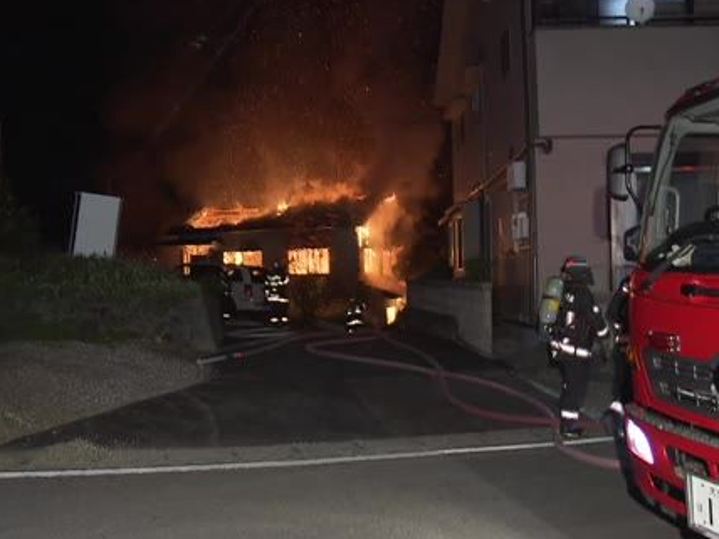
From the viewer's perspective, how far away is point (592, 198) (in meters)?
12.7

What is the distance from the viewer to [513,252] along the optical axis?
1492 cm

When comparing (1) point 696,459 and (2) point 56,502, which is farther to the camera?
(2) point 56,502

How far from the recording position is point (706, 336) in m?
4.05

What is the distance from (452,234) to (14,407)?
16.6 metres

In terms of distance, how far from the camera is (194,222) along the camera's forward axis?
40.0 m

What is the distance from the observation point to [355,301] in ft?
83.8

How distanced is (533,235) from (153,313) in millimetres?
5730

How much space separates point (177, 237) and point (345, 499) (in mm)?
31629

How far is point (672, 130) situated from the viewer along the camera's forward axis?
17.4ft

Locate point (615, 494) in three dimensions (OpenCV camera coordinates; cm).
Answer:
(174, 153, 585)

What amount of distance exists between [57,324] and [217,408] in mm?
3850

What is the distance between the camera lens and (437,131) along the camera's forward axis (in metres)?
30.7

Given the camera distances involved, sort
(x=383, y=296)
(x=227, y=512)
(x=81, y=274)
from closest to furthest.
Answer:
(x=227, y=512) < (x=81, y=274) < (x=383, y=296)

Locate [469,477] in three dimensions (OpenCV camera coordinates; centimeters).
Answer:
(82, 155, 634)

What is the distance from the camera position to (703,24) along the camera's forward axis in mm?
12415

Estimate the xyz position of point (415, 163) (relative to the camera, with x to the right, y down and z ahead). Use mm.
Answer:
(2052, -3876, 31263)

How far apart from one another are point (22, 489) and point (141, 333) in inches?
247

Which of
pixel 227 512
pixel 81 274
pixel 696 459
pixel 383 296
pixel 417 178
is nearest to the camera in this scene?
pixel 696 459

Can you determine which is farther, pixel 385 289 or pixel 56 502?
pixel 385 289

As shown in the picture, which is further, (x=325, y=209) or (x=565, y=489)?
(x=325, y=209)

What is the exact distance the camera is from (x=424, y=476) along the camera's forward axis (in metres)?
6.38

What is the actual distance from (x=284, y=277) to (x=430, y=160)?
1080 cm
